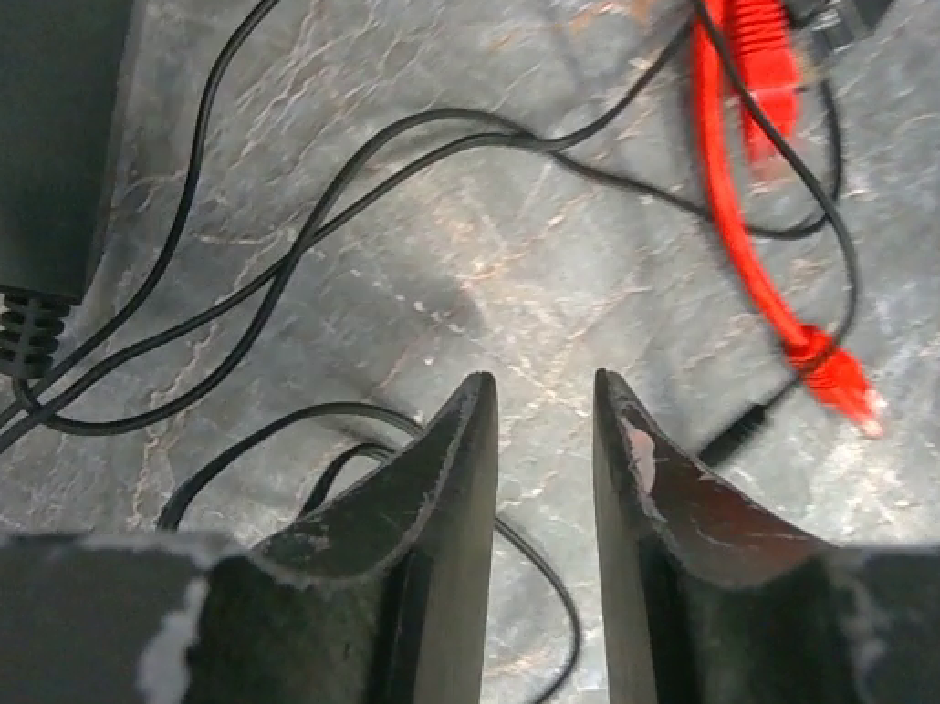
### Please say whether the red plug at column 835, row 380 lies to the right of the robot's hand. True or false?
True

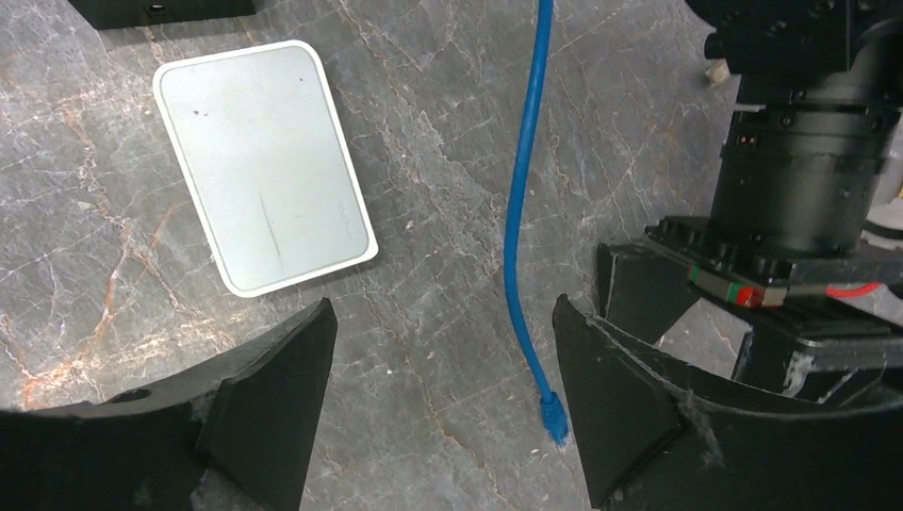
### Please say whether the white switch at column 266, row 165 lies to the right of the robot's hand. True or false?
False

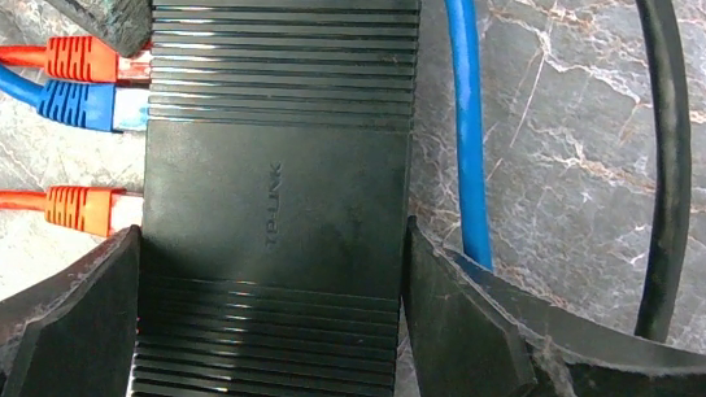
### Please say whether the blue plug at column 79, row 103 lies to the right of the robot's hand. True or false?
False

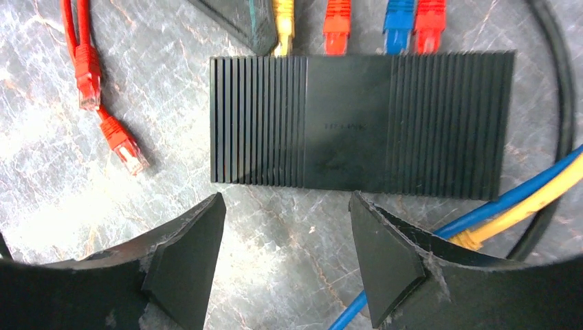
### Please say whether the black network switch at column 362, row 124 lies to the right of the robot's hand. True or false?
True

